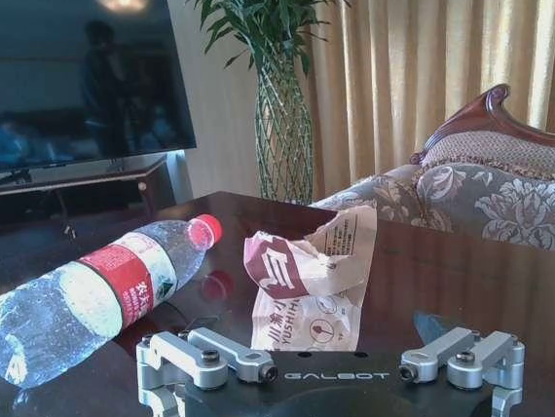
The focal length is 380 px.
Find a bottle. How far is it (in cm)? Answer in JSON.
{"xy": [57, 318], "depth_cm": 23.5}
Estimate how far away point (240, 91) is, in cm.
271.3
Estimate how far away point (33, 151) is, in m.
1.982
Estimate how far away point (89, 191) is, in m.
2.028
